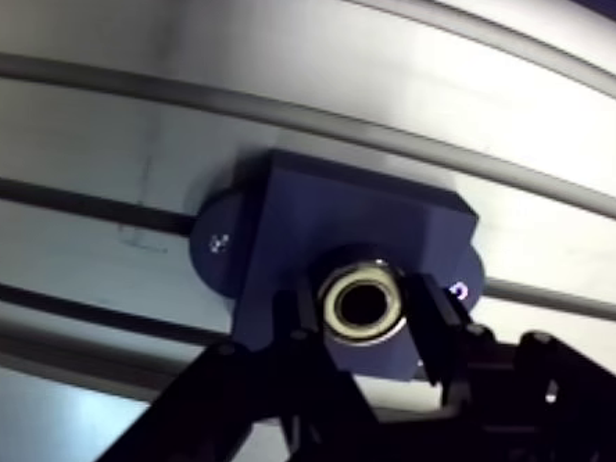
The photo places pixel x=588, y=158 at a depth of 20 centimetres.
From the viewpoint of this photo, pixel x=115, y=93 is 18 centimetres away.
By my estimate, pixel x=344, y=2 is 17 centimetres from the camera.
